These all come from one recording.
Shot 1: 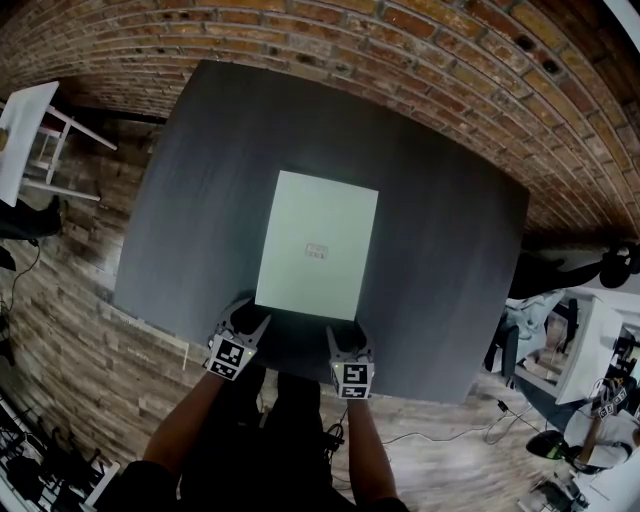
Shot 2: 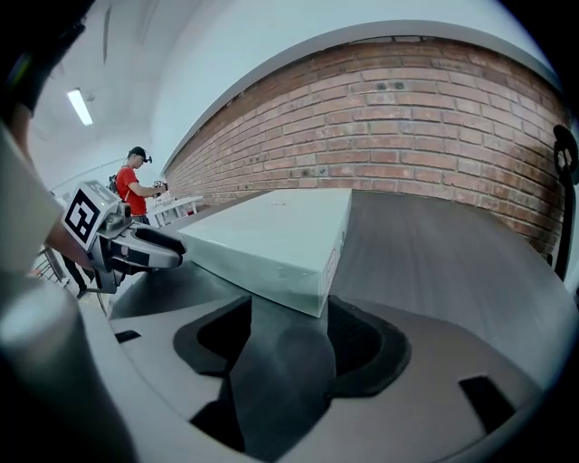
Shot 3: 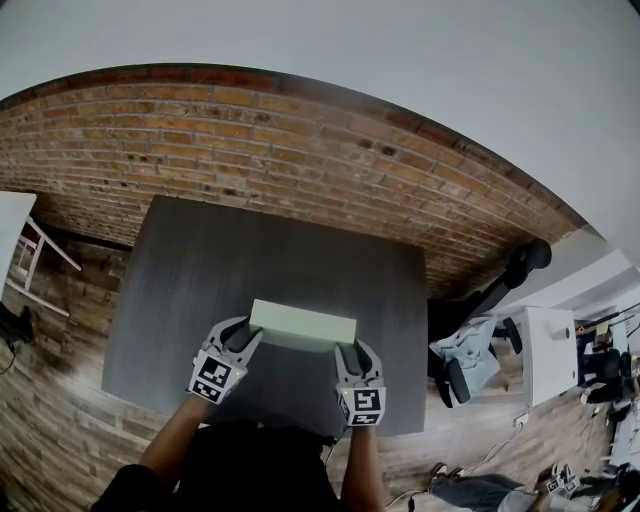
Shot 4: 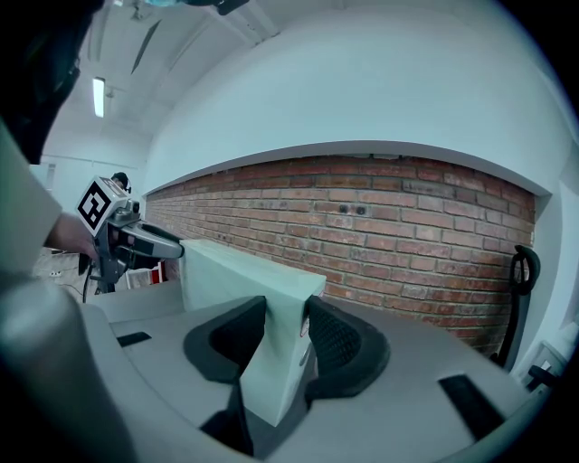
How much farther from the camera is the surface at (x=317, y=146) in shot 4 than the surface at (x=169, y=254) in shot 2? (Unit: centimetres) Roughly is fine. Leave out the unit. 32
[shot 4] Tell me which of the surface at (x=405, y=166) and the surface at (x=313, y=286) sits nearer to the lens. surface at (x=313, y=286)
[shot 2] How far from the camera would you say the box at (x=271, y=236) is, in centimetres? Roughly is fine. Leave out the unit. 13
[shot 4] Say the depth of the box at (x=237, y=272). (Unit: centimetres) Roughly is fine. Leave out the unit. 12
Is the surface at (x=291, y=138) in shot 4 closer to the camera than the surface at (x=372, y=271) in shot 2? No.
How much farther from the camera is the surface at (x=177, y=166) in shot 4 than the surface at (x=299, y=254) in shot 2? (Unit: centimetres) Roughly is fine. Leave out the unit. 97
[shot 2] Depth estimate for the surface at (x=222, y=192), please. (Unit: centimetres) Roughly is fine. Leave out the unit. 124
